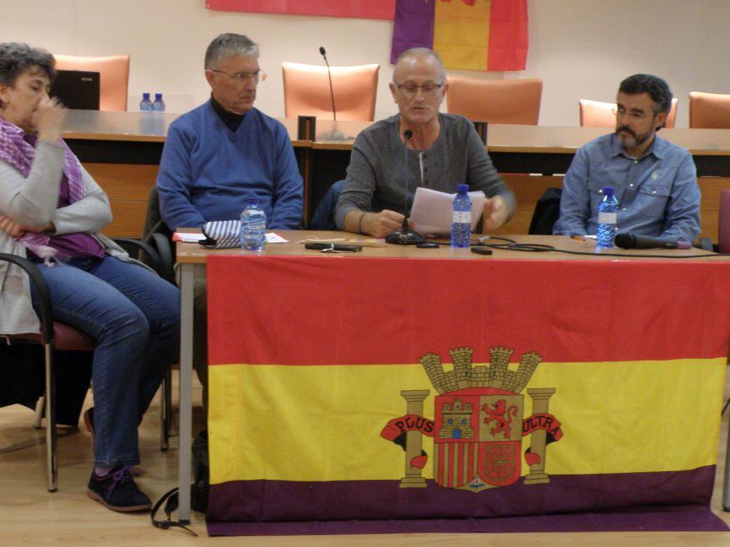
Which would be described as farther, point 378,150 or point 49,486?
point 378,150

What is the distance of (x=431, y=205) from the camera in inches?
95.3

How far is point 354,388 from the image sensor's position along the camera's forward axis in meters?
2.05

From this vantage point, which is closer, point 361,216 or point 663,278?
point 663,278

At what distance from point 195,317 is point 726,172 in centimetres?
269

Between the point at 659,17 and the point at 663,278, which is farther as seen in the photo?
the point at 659,17

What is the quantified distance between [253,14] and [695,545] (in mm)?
4885

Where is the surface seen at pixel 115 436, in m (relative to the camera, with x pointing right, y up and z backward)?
(-0.63, -0.41, -2.17)

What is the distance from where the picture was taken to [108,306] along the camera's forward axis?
7.17ft

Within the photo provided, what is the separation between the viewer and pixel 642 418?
217 centimetres

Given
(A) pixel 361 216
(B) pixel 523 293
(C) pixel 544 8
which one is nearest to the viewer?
(B) pixel 523 293

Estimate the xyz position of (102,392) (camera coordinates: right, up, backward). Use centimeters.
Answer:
(-66, -30, -216)

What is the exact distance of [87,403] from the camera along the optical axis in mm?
3031

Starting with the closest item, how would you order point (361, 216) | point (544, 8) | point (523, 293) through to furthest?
point (523, 293), point (361, 216), point (544, 8)

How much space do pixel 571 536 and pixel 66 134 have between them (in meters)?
2.55

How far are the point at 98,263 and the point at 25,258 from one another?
247mm

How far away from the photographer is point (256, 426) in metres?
2.03

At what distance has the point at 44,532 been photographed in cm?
203

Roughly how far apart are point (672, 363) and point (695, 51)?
203 inches

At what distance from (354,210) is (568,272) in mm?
801

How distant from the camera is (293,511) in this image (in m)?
2.09

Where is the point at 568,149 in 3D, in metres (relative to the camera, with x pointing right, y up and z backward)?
(0.90, 0.55, -3.79)

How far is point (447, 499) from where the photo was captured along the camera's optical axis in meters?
2.13
